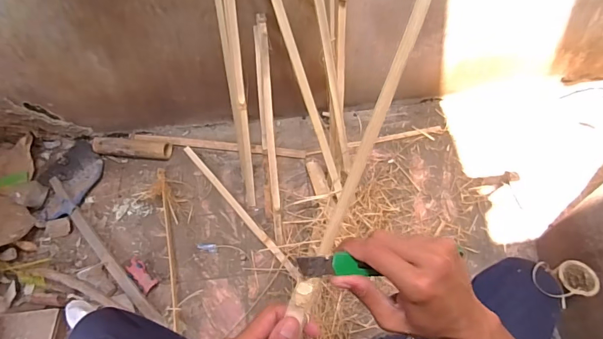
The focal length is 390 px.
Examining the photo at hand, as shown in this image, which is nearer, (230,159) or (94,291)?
(94,291)

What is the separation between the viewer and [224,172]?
4.095ft

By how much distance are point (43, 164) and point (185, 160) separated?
0.466 meters

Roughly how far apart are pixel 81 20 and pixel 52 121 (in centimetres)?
40.5

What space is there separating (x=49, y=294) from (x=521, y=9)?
1487 mm

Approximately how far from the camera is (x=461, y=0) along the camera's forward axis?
1.081 m

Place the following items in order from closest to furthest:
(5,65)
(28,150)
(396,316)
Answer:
(396,316), (5,65), (28,150)

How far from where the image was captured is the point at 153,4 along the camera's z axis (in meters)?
0.976

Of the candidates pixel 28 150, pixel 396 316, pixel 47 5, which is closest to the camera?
pixel 396 316

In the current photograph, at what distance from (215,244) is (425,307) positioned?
86.4 centimetres

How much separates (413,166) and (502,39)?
1.506 ft

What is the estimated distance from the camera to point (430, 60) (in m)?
1.210

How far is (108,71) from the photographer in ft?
3.664

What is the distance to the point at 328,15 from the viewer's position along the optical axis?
0.931 metres

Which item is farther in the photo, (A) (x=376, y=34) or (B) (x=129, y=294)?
(A) (x=376, y=34)

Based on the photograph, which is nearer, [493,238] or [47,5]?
[47,5]

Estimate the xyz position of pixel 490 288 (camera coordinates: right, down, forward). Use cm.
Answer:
(32.8, 20.6, 67.9)

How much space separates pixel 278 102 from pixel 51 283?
0.855 m

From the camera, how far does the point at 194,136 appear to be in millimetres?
1347

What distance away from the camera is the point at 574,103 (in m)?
1.250

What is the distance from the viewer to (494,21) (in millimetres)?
1132

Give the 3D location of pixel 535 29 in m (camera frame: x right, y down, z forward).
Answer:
(0.683, -0.409, 1.139)

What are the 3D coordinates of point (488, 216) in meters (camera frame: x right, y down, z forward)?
(0.539, 0.135, 1.125)
